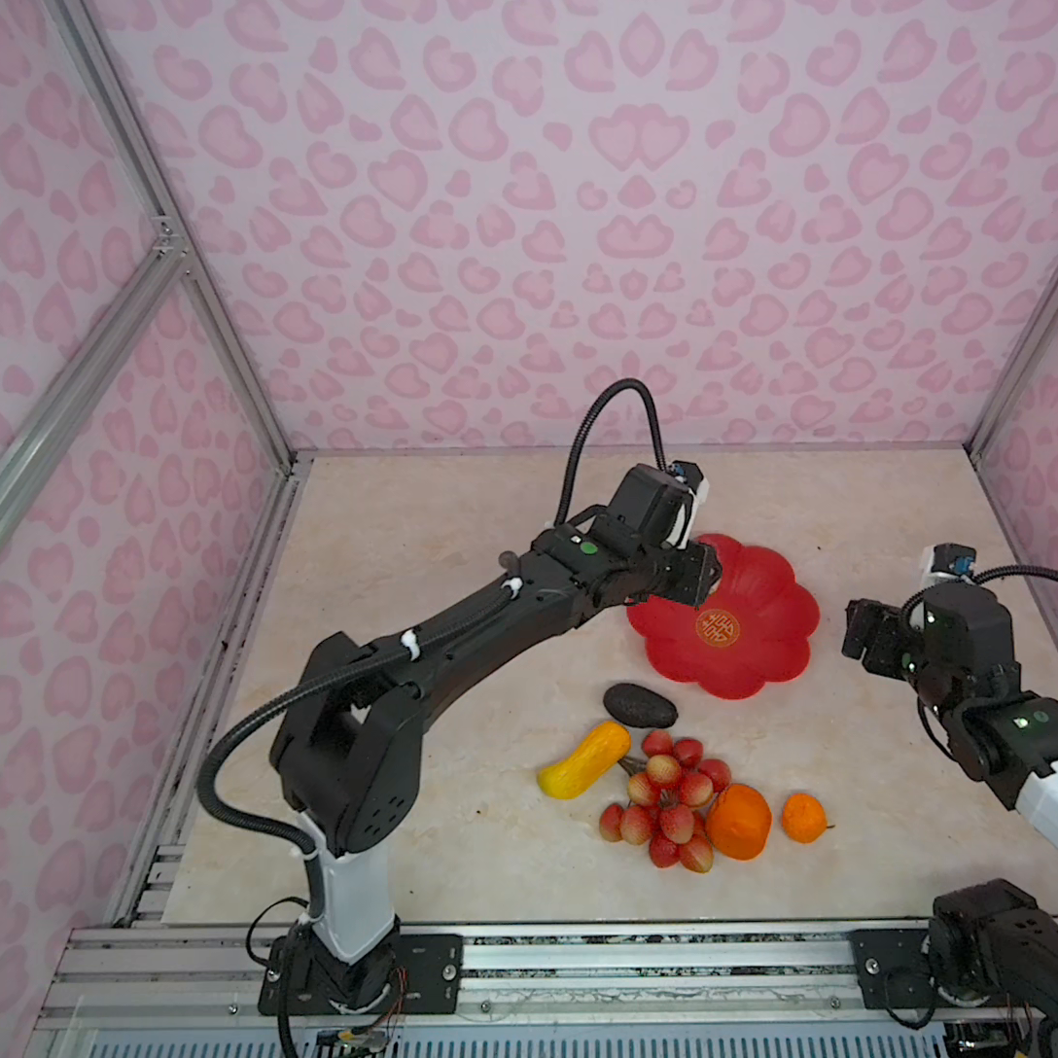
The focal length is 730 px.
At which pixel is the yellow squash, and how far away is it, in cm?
(563, 778), 84.1 cm
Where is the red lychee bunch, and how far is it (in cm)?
(674, 789), 79.6 cm
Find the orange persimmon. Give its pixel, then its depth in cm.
(739, 818), 79.2 cm
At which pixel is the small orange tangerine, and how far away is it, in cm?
(803, 815), 81.1 cm
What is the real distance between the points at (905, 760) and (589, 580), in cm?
54.6
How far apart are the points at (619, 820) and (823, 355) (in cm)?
74.7
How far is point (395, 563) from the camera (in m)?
1.093
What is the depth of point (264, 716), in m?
0.427
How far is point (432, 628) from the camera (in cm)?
52.9
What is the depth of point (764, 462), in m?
1.220
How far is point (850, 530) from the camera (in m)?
1.128
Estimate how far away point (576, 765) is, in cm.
84.8
